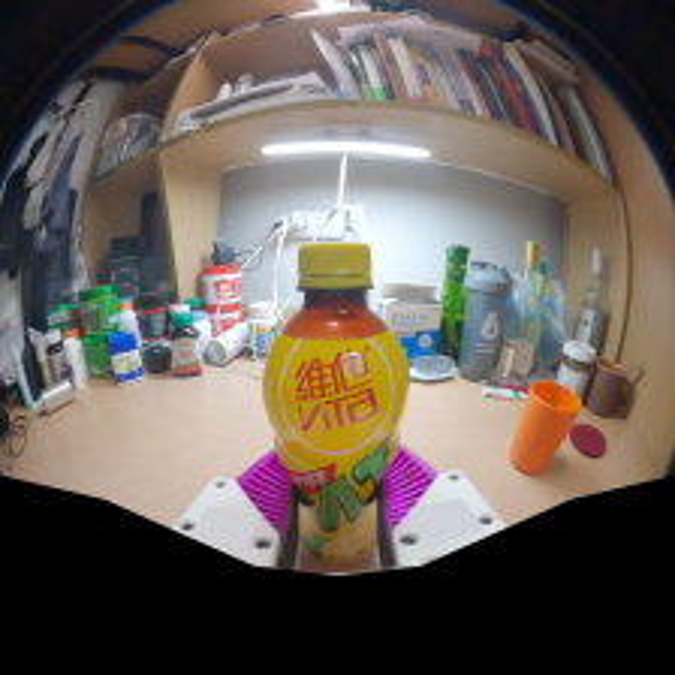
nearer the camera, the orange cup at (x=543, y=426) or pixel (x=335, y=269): pixel (x=335, y=269)
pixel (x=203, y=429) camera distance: 0.288 metres
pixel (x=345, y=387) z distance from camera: 0.077 metres
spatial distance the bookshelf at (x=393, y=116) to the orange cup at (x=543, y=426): 0.462 metres
